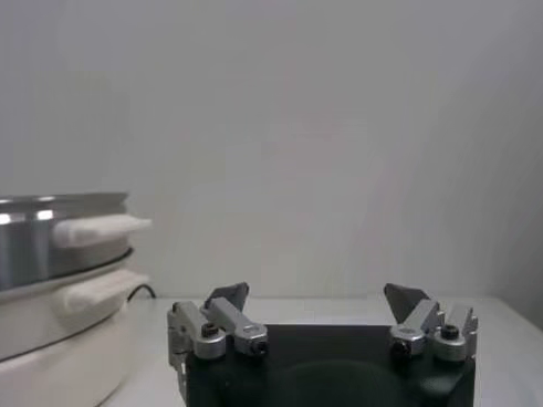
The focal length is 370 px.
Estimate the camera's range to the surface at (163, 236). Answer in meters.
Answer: The surface at (163, 236) sits about 0.75 m away.
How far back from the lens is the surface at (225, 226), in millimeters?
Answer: 723 mm from the camera.
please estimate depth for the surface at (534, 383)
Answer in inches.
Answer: Close to 14 in.
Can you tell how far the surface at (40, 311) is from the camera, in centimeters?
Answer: About 33 cm.
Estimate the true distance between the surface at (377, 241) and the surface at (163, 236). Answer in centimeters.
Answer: About 42 cm, straight-line.
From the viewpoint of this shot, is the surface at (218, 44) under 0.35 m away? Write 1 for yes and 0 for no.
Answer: 0
